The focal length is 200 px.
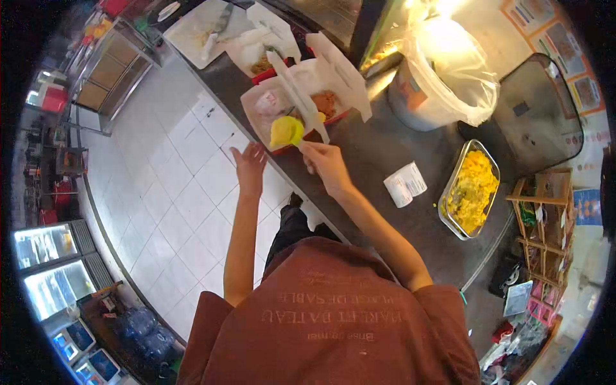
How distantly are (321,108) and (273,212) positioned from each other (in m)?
0.854

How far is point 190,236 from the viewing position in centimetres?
110.6

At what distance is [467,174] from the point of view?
0.477 m

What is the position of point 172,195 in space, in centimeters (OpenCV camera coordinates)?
(-96.6, 2.5, 110.6)

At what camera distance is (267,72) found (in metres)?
0.426

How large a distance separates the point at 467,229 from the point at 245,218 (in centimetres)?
63.6

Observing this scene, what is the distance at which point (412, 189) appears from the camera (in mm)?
465

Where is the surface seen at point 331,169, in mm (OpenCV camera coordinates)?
(31, -39, 338)

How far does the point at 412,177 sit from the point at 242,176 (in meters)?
0.404

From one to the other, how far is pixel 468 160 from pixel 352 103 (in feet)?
1.380

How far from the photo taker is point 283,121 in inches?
14.24

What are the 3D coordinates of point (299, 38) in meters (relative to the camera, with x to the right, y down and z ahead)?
(-0.039, -0.417, 0.417)

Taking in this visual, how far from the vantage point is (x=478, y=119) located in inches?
11.27

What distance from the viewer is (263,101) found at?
453 millimetres

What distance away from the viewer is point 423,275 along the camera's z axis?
0.996ft

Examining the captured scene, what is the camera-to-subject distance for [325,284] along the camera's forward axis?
0.816 feet

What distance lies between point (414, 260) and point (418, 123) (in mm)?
359

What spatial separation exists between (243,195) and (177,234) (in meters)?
1.115
